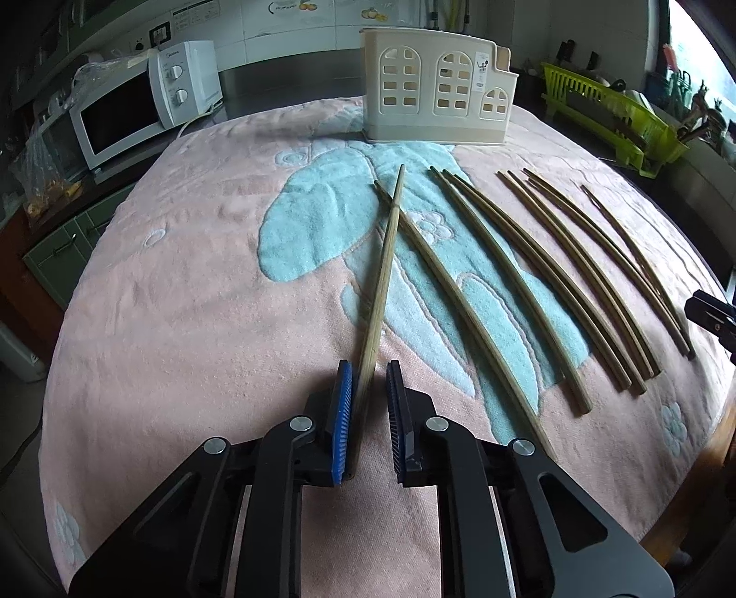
Pixel [490, 378] further away than pixel [428, 491]?

yes

Tell me: pixel [379, 82] or pixel [152, 184], which is nearer the camera?

pixel [379, 82]

From pixel [492, 431], how far is pixel [291, 322] in cm?

11.4 centimetres

What's nearer the camera in this picture, pixel [291, 322] or pixel [492, 431]?

pixel [492, 431]

How much distance separates the camera from pixel [276, 198] in cm?

22.0 centimetres

